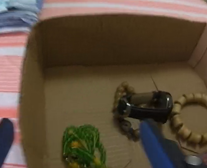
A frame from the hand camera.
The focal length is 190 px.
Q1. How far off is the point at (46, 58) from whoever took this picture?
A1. approx. 27.5 centimetres

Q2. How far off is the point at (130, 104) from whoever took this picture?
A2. approx. 23.6 centimetres

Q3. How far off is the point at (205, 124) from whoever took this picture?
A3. approx. 26.1 centimetres

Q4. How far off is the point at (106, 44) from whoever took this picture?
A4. approx. 28.2 centimetres

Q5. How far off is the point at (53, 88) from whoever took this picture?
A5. approx. 27.1 centimetres

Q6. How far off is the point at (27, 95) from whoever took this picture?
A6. approx. 17.9 centimetres

